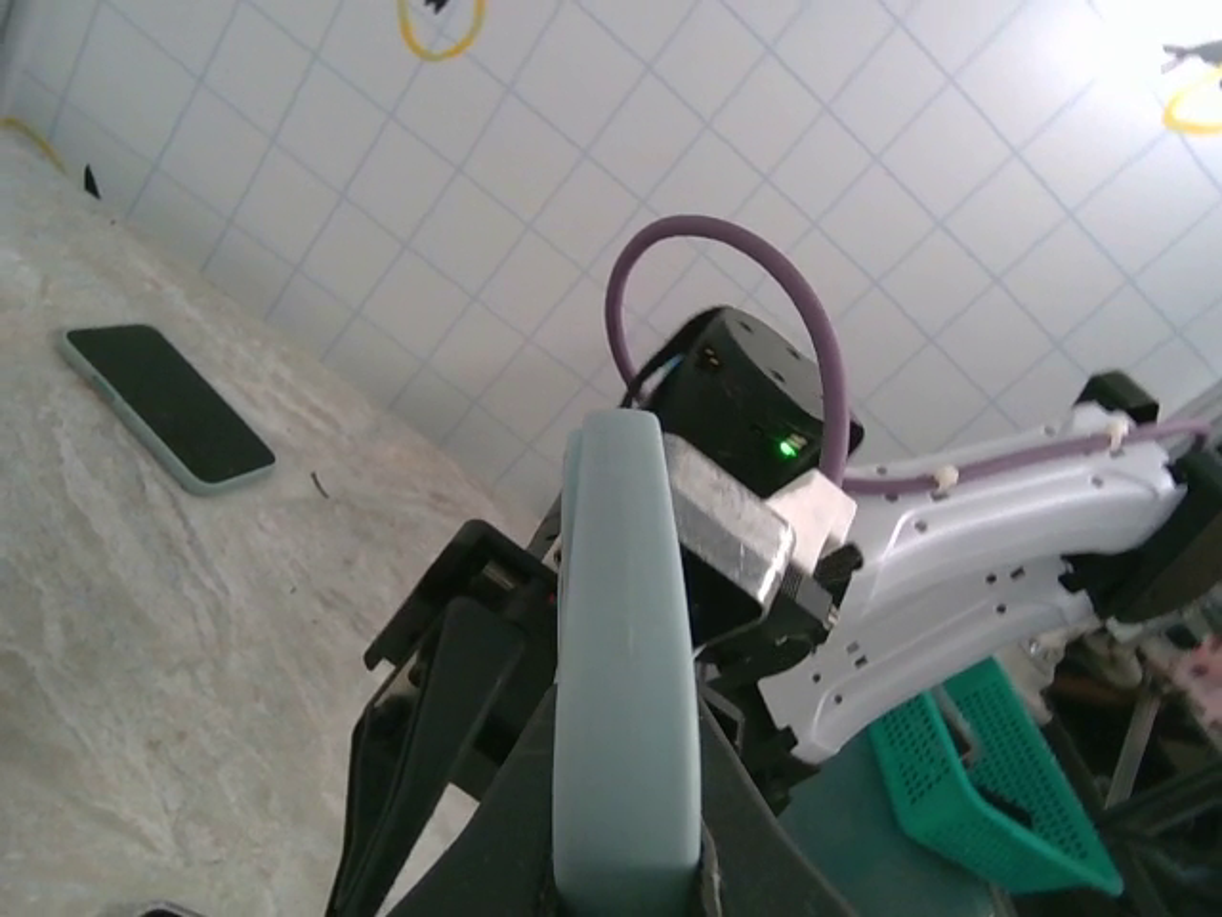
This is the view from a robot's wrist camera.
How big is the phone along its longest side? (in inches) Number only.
5.9
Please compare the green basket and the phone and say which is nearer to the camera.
phone
